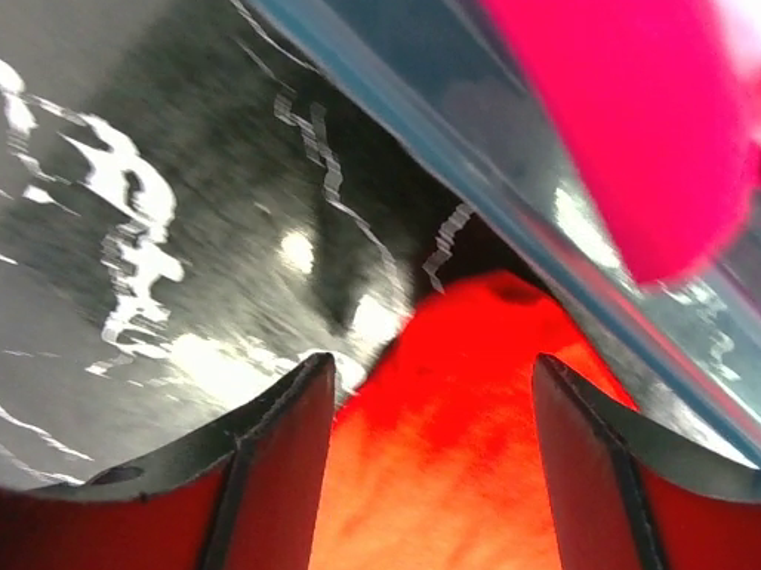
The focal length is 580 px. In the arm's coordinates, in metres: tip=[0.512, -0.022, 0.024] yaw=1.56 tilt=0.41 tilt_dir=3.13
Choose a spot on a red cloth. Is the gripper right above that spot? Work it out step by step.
Red cloth: pixel (437, 545)
Going straight down, the gripper lands at: (431, 344)
Gap right in the image ≈ 0.001 m
Gap up in the image ≈ -0.083 m
Image right, in the arm's axes = (cos(yaw), sin(yaw)) = (cos(1.56), sin(1.56)) = (0.011, 1.000)
Image up, in the arm's axes = (-sin(yaw), cos(yaw)) = (-1.000, 0.011)
Move = gap right × image right + gap up × image up = 0.001 × (0.011, 1.000) + (-0.083) × (-1.000, 0.011) = (0.083, 0.000) m
Target = tip + move = (0.512, -0.022) + (0.083, 0.000) = (0.595, -0.022) m
Distance to move = √(0.083² + 0.000²) = 0.083 m
Lined up (within 0.02 m)? 0.083 ≥ 0.02, so no
